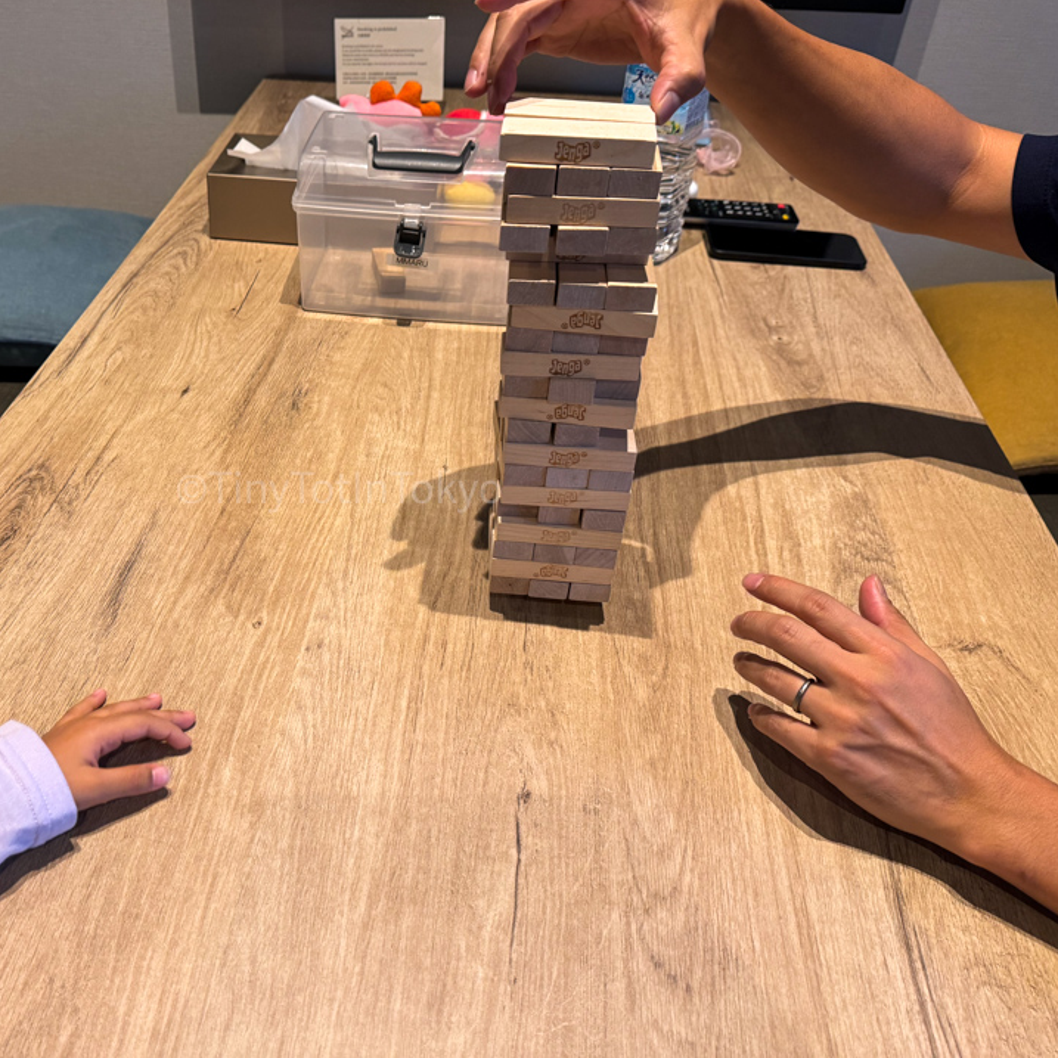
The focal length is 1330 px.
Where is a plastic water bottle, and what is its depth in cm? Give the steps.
Location: (670, 155)
Edge pixels: (654, 71), (673, 253)
Apparent span = √((673 - 654)² + (253 - 71)²) = 183 px
Actual span ≈ 17.4 cm
Depth = focal length · actual span / apparent span = 1330 · 17.4 / 183 = 126.5 cm
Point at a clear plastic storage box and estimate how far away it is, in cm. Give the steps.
Location: (402, 219)
Edge pixels: (309, 137), (506, 307)
Apparent span = √((506 - 309)² + (307 - 137)²) = 260 px
Actual span ≈ 22.9 cm
Depth = focal length · actual span / apparent span = 1330 · 22.9 / 260 = 117.1 cm
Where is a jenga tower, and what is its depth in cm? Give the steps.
Location: (573, 340)
Edge pixels: (554, 598), (586, 104)
Apparent span = √((586 - 554)² + (598 - 104)²) = 495 px
Actual span ≈ 29.9 cm
Depth = focal length · actual span / apparent span = 1330 · 29.9 / 495 = 80.3 cm
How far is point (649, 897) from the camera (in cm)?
75.2
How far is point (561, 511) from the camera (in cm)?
86.1
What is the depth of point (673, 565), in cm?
92.7
